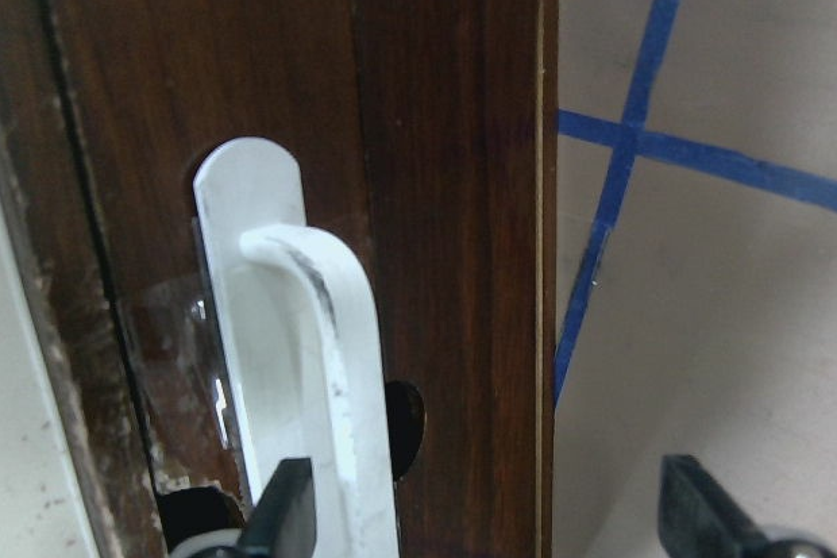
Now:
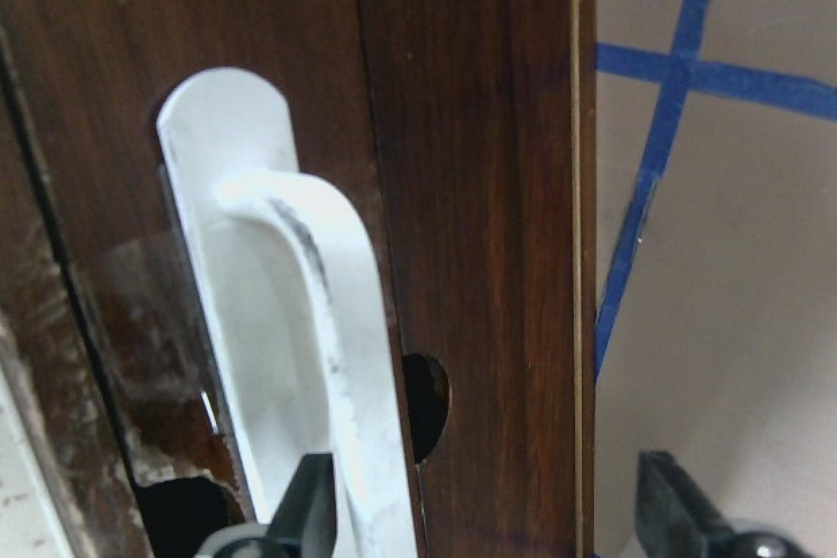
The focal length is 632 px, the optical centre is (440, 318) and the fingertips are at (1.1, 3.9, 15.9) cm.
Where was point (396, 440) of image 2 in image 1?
[386, 455]
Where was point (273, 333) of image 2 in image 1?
[279, 361]
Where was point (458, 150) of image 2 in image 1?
[437, 202]
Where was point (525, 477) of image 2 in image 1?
[490, 496]
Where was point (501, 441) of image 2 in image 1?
[469, 462]
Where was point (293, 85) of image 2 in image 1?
[303, 150]
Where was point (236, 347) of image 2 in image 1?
[248, 374]
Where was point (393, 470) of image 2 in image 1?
[382, 481]
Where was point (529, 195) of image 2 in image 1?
[498, 240]
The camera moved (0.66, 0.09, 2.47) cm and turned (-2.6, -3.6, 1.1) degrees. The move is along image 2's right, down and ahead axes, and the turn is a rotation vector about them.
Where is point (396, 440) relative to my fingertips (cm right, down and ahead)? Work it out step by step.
Same point in image 1: (386, 455)
Lens distortion: small
With the camera's turn undone = (386, 455) rotated by (2.6, 3.6, -1.1) degrees = (428, 425)
Disparity in x = 428 − 396 = 32 px
Pixels from centre = 428 − 440 = -12 px
Depth = (focal length × move right − pixels from centre × move ahead) / disparity = (632 × 0.66 − (-12) × 2.47) / 32 = (417.12 − (-29.64)) / 32 = 446.76 / 32 = 14.0 cm
Right of the camera = (x − centre x) × depth / focal length = (396 − 440) × 14.0 / 632 = -1.0 cm
Down from the camera = (y − centre y) × depth / focal length = (440 − 318) × 14.0 / 632 = 2.7 cm
From the fingertips = (right, down, depth) − fingertips = (-1.0, 2.7, 14.0) − (1.1, 3.9, 15.9) = (-2.1, -1.2, -1.9) cm
If I closed now, would that point be between the fingertips? maybe
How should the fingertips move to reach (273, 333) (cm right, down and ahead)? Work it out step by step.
Same point in image 1: (279, 361)
Lens distortion: small
With the camera's turn undone = (279, 361) rotated by (2.6, 3.6, -1.1) degrees = (322, 335)
Disparity in x = 322 − 273 = 49 px
Pixels from centre = 322 − 440 = -118 px
Depth = (focal length × move right − pixels from centre × move ahead) / disparity = (632 × 0.66 − (-118) × 2.47) / 49 = (417.12 − (-291.46)) / 49 = 708.58 / 49 = 14.5 cm
Right of the camera = (x − centre x) × depth / focal length = (273 − 440) × 14.5 / 632 = -3.8 cm
Down from the camera = (y − centre y) × depth / focal length = (333 − 318) × 14.5 / 632 = 0.3 cm
From the fingertips = (right, down, depth) − fingertips = (-3.8, 0.3, 14.5) − (1.1, 3.9, 15.9) = (-4.9, -3.6, -1.4) cm
If I closed now, would that point be between the fingertips? no
